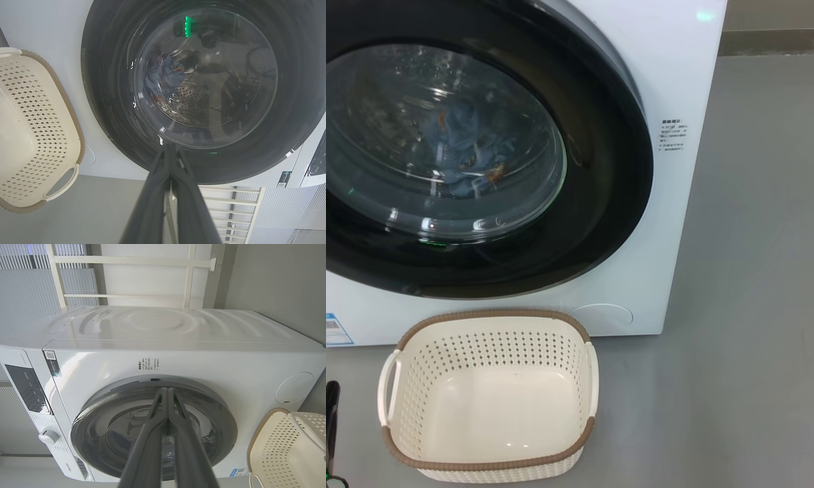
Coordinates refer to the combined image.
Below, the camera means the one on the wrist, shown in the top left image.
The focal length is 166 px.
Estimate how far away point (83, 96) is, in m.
0.390
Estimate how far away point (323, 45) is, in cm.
24.0
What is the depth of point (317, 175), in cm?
40.6
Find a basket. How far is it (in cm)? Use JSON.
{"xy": [70, 112], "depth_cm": 40.5}
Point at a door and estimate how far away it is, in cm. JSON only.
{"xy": [297, 102], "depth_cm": 28.7}
